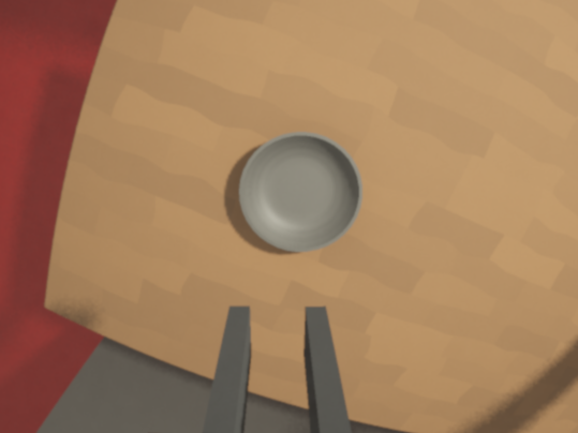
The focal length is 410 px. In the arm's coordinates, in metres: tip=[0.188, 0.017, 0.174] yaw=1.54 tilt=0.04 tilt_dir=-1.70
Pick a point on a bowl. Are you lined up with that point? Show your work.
Bowl: pixel (300, 192)
Going straight down, the gripper lands at: (287, 184)
Error right in the image ≈ 0.011 m
Error up in the image ≈ -0.007 m
Image right, in the arm's axes = (cos(yaw), sin(yaw)) = (cos(1.54), sin(1.54)) = (0.031, 1.000)
Image up, in the arm's axes = (-sin(yaw), cos(yaw)) = (-1.000, 0.031)
Move = error right * image right + error up * image up = 0.011 * (0.031, 1.000) + (-0.007) * (-1.000, 0.031) = (0.007, 0.011) m
Goal = tip + move = (0.188, 0.017) + (0.007, 0.011) = (0.195, 0.028) m
Length of the move = sqrt(0.007^2 + 0.011^2) = 0.013 m
Lined up (within 0.02 m)? 0.013 < 0.02, so yes
